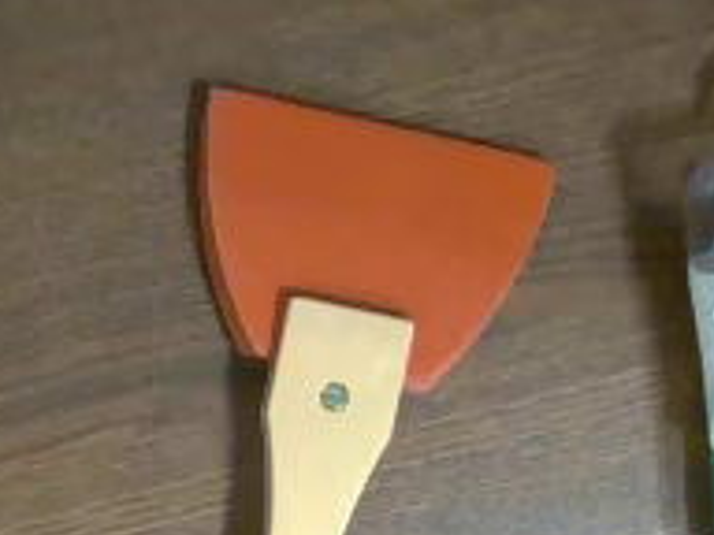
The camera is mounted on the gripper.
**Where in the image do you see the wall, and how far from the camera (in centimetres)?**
I don't see a wall.

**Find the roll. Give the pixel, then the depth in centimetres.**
I can't see the roll here.

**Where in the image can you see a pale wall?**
This photo doesn't show any pale wall.

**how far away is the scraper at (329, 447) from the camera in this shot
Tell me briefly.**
Estimated at 32.2 cm.

